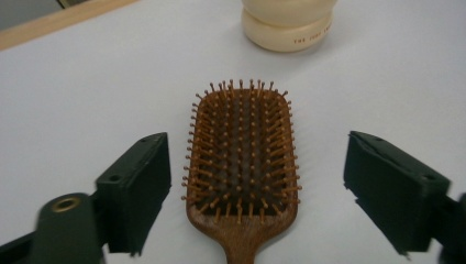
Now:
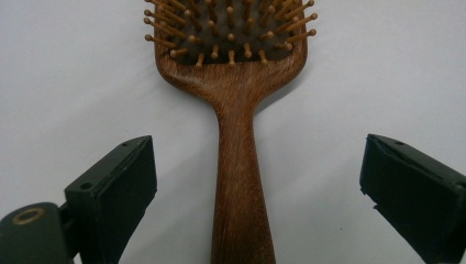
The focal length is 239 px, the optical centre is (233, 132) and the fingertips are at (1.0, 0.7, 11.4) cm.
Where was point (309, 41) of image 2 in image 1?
[299, 193]
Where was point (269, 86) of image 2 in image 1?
[267, 235]
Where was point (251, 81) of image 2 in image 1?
[253, 232]
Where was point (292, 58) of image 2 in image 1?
[285, 214]
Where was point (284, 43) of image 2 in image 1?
[279, 193]
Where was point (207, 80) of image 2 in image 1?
[221, 228]
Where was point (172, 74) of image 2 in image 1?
[196, 219]
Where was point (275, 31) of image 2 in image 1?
[271, 185]
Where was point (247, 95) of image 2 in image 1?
[250, 242]
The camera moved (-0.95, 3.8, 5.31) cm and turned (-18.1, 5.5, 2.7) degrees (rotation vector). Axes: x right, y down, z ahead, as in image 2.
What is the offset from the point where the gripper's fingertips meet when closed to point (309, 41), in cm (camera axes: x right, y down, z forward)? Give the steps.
In image 1: (299, 193)
Lens distortion: small
Without the rotation = (299, 193) rotated by (18.1, -5.5, -2.7) degrees = (274, 113)
Disparity in y = 113 - 41 = 72 px
Pixels from centre = 113 - 132 = -19 px
Depth = (focal length · move down - pixels from centre · move ahead) / disparity = (239 · 3.8 - (-19) · 5.31) / 72 = (908.2 - (-100.89)) / 72 = 1009.09 / 72 = 14.0 cm
Right of the camera = (x - centre x) · depth / focal length = (309 - 233) · 14.0 / 239 = 4.5 cm
Down from the camera = (y - centre y) · depth / focal length = (41 - 132) · 14.0 / 239 = -5.3 cm
Offset = (right, down, depth) - fingertips = (4.5, -5.3, 14.0) - (1.0, 0.7, 11.4) = (3.5, -6.0, 2.6) cm
If I closed now, would that point be between the fingertips? no
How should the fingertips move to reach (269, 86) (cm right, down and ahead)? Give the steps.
In image 1: (267, 235)
Lens distortion: small
Without the rotation = (267, 235) rotated by (18.1, -5.5, -2.7) degrees = (245, 152)
Disparity in y = 152 - 86 = 66 px
Pixels from centre = 152 - 132 = 20 px
Depth = (focal length · move down - pixels from centre · move ahead) / disparity = (239 · 3.8 - 20 · 5.31) / 66 = (908.2 - 106.2) / 66 = 802 / 66 = 12.2 cm
Right of the camera = (x - centre x) · depth / focal length = (269 - 233) · 12.2 / 239 = 1.8 cm
Down from the camera = (y - centre y) · depth / focal length = (86 - 132) · 12.2 / 239 = -2.3 cm
Offset = (right, down, depth) - fingertips = (1.8, -2.3, 12.2) - (1.0, 0.7, 11.4) = (0.8, -3.0, 0.8) cm
If I closed now, would that point be between the fingertips? no
